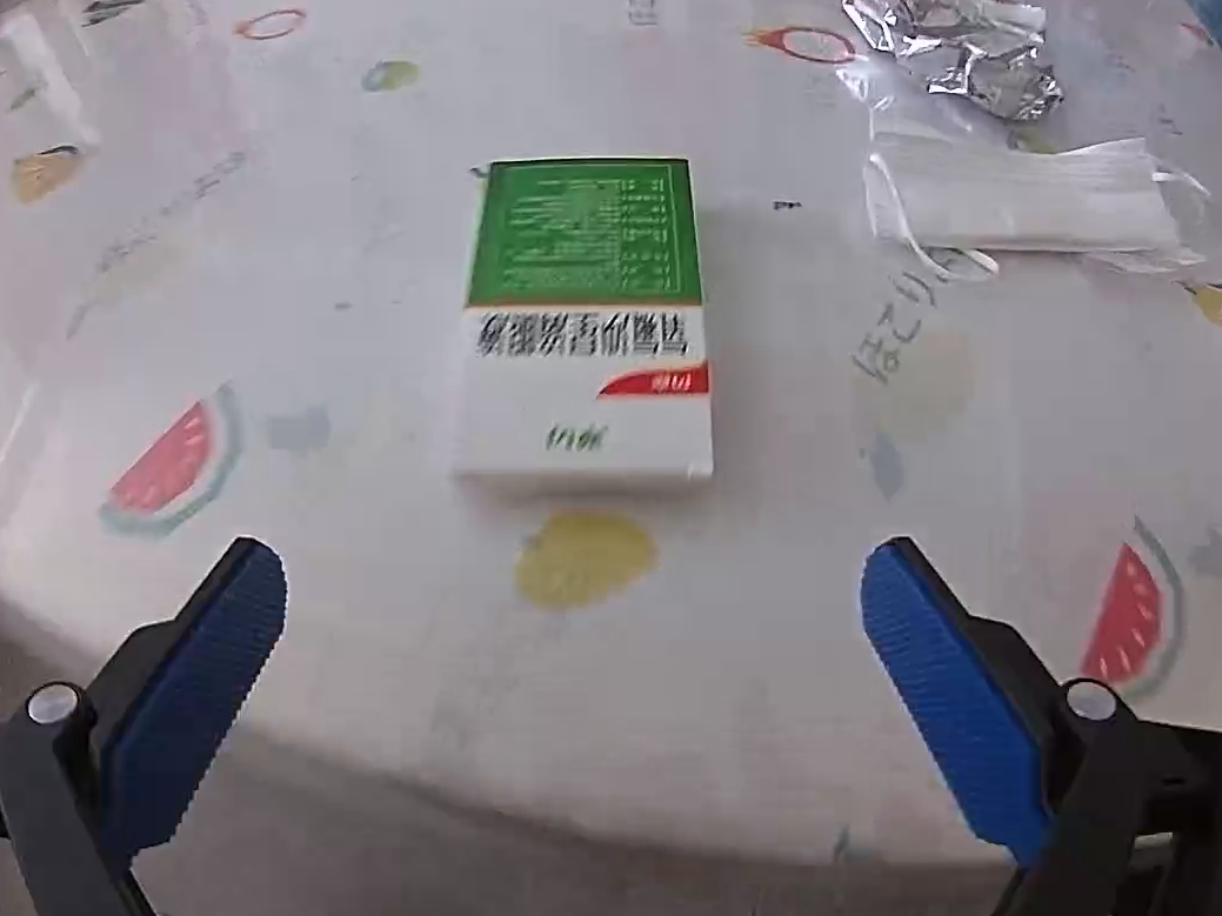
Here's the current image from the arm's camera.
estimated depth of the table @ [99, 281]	25.0 cm.
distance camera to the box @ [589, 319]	19.7 cm.
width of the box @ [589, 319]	6.6 cm.
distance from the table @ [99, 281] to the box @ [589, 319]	20.5 cm.
